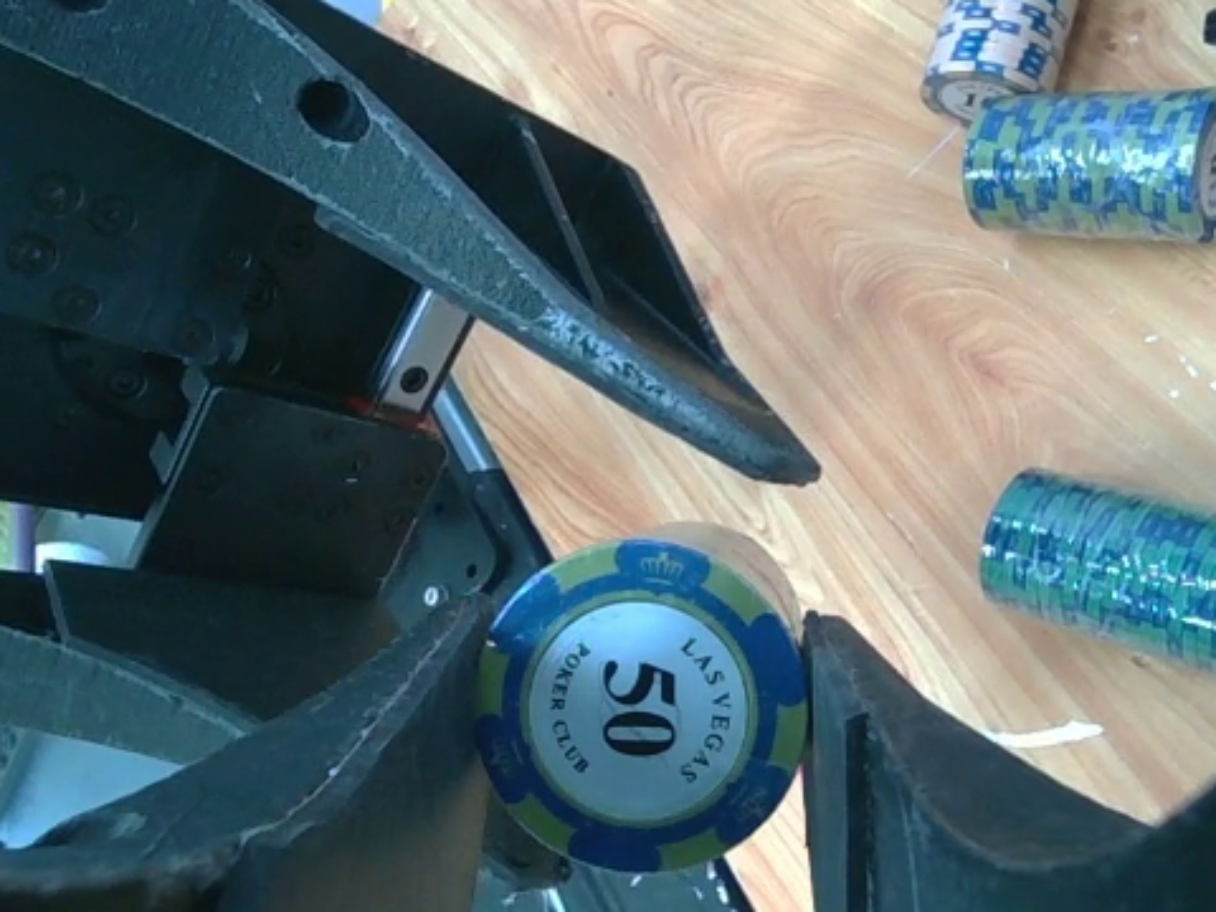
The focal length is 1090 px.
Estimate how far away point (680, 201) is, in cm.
44.2
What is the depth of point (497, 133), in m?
0.18
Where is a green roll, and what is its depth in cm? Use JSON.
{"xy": [1131, 568], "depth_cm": 26.0}
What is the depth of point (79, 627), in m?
0.17
